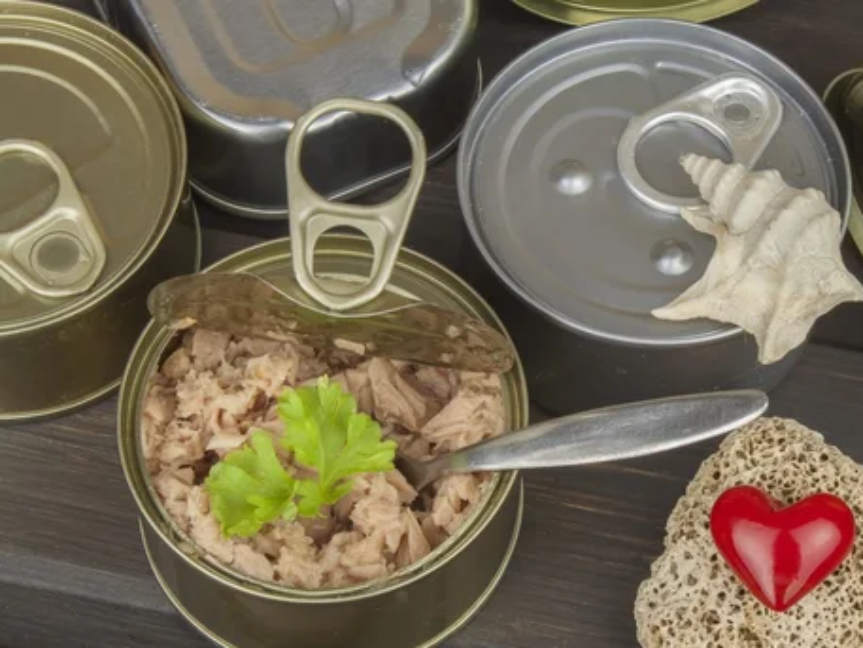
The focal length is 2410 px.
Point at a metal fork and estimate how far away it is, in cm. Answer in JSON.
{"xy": [599, 437], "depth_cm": 48.5}
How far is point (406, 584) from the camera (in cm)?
47.3
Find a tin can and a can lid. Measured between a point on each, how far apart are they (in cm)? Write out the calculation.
Tin can: pixel (357, 607), depth ≈ 48.0 cm
Can lid: pixel (624, 170), depth ≈ 52.0 cm
Difference in the image plane ≈ 10.5 cm
Depth difference = 52.0 - 48.0 = 4.0 cm
Total distance = sqrt(difference in the image plane^2 + depth difference^2) = sqrt(10.5^2 + 4.0^2) = 11.2 cm
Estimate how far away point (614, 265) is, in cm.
51.4
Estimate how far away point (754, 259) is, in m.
0.502
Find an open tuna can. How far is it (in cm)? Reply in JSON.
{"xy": [323, 424], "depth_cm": 47.7}
